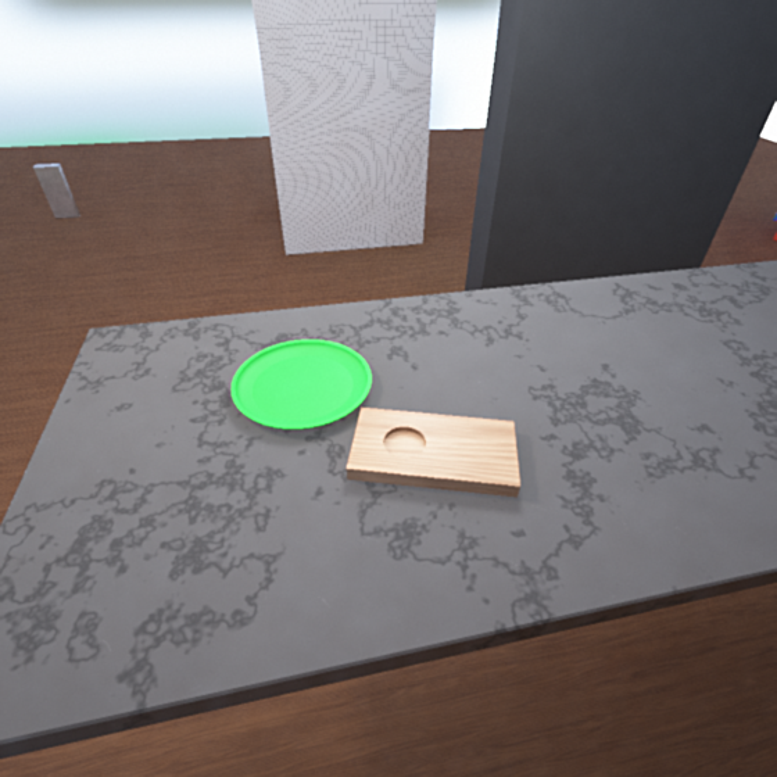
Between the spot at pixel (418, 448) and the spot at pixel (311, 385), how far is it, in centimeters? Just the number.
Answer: 17.1
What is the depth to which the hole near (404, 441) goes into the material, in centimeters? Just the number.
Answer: 0.7
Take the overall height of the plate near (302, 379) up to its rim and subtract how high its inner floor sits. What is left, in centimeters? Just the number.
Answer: 1.0
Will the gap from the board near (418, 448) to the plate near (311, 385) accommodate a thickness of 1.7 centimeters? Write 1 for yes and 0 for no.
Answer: 0
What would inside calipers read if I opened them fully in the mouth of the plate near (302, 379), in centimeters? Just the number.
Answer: 16.1
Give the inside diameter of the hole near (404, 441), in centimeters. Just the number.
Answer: 4.6
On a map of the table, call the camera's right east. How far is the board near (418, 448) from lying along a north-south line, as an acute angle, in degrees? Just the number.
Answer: 83
